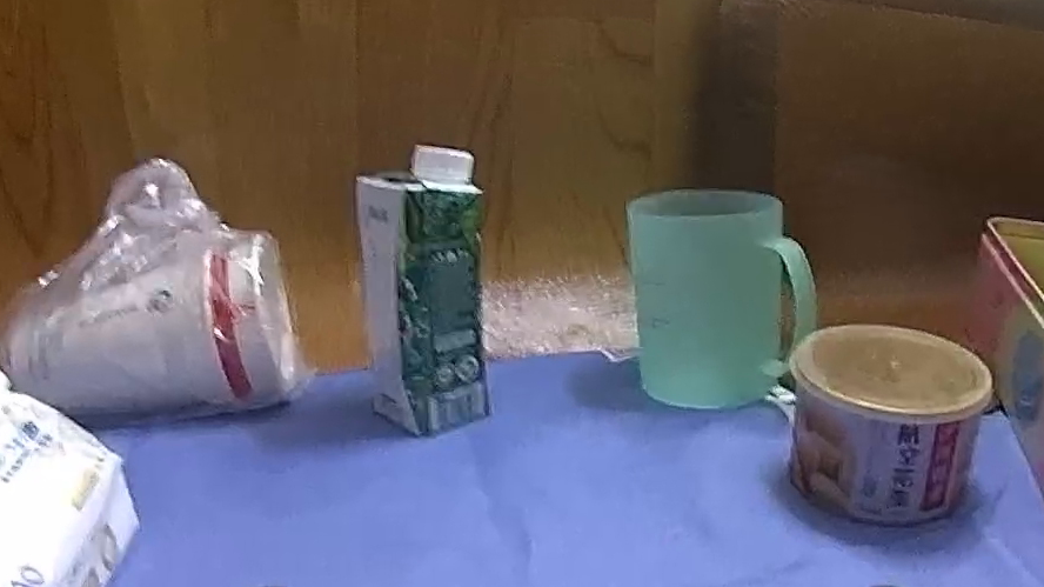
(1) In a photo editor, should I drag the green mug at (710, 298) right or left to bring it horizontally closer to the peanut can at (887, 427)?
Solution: Right.
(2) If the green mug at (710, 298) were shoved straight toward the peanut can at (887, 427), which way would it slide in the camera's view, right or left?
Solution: Right.
